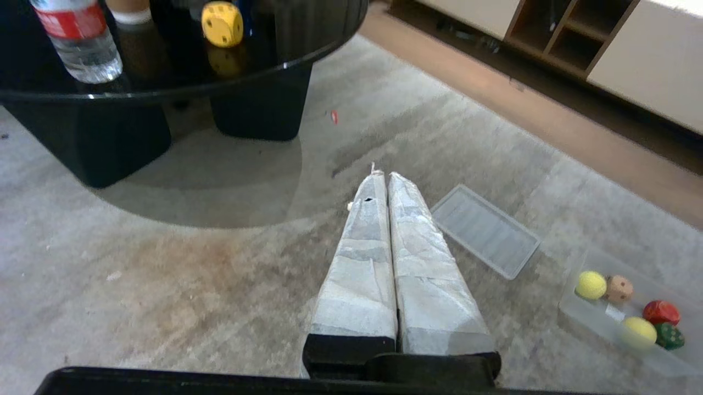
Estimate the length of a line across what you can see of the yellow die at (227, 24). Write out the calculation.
Physical size ≈ 6.1 cm
Edges: (202, 24), (243, 24)
Apparent size = 243 − 202 = 41 px
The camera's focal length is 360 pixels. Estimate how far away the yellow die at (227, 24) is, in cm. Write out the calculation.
Distance = focal length × physical size / apparent size = 360 × 6.1 / 41 = 53.6 cm
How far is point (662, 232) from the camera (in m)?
1.031
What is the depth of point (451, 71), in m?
1.520
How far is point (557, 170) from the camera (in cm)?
115.9
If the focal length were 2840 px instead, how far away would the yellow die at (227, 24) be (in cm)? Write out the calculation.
Distance = focal length × physical size / apparent size = 2840 × 6.1 / 41 = 422.5 cm
